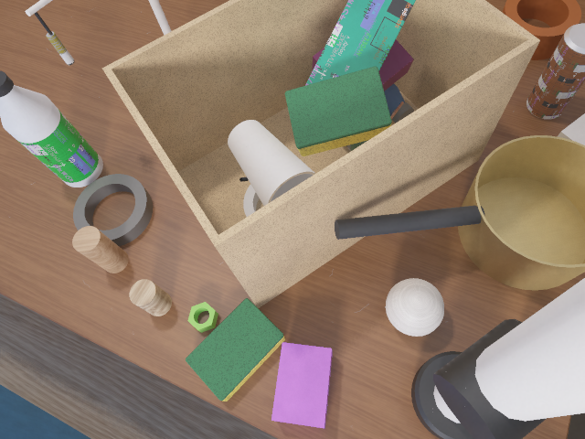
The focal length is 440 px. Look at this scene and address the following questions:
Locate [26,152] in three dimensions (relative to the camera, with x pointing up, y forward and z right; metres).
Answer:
(0.111, 0.729, -0.439)

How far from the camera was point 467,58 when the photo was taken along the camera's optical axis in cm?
53.2

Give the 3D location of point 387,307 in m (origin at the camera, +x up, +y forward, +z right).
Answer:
(-0.105, 0.522, 0.112)

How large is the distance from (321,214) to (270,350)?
18.8 cm

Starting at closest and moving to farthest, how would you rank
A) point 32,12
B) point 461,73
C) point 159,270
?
point 32,12
point 461,73
point 159,270

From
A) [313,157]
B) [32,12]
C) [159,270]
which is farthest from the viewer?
[313,157]

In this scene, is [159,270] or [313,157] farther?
[313,157]

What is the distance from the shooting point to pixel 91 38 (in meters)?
0.830

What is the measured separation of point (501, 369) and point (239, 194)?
44.9cm

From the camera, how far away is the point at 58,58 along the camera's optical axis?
2.677 ft

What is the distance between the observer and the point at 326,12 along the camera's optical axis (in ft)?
1.978

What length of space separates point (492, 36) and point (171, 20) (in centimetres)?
59.3

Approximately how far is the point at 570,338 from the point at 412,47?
515mm

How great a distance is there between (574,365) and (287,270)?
362 mm

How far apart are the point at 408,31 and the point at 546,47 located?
0.248m

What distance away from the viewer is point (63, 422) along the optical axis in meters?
1.308

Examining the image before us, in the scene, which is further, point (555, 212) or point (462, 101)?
point (555, 212)

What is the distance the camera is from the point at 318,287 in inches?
22.92

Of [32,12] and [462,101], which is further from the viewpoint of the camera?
[32,12]

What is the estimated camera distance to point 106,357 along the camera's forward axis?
137.8cm

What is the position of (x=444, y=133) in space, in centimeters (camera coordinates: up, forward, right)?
(9.5, 48.4, 16.7)

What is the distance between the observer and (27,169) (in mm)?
713

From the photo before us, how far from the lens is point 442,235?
23.46 inches
